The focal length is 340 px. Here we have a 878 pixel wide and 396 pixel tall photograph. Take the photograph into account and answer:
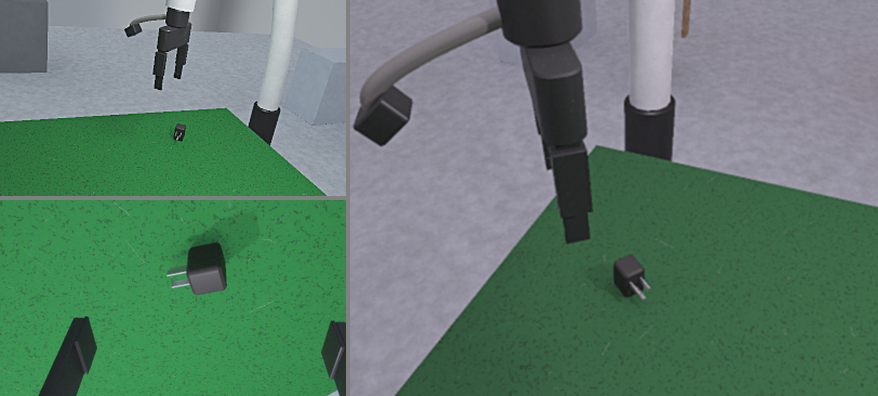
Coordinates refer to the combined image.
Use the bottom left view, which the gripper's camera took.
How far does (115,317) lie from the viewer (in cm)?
35.6

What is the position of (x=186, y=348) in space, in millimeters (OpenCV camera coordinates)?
(16, 54, 379)

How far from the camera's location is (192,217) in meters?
0.268

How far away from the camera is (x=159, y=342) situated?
0.376 m

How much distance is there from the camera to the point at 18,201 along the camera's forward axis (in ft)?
0.899

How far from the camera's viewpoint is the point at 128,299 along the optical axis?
33.7cm

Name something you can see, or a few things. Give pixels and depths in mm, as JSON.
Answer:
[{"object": "plug", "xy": [203, 269], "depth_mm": 257}]

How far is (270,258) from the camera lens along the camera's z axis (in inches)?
11.31

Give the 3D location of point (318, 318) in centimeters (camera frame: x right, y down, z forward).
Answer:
(14.5, 2.0, 33.1)

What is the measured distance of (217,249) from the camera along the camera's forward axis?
0.270 metres

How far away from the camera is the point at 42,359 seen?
1.356 ft
